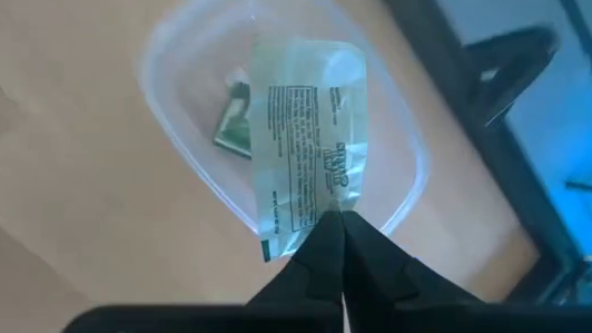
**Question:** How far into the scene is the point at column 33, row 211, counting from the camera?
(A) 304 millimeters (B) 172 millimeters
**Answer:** B

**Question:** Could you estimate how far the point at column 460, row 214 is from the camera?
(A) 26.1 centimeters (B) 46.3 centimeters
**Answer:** A

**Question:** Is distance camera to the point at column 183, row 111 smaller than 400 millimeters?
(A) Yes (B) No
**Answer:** A

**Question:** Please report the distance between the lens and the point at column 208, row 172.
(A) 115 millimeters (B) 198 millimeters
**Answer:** B

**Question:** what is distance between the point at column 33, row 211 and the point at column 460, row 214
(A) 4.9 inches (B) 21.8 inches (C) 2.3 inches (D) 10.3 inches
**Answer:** D

